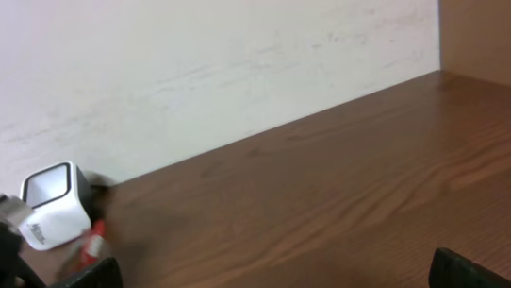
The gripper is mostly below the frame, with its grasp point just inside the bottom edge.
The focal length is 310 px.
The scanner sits 42.5 centimeters from the camera.
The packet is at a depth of 42.9 centimeters.
